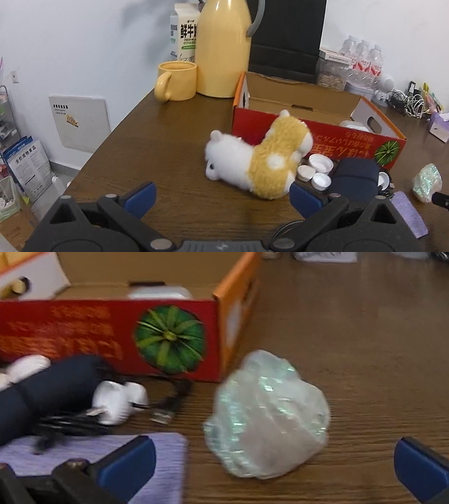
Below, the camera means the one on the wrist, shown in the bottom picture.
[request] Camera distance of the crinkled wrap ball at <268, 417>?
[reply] 178 millimetres
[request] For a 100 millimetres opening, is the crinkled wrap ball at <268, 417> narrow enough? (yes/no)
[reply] Yes
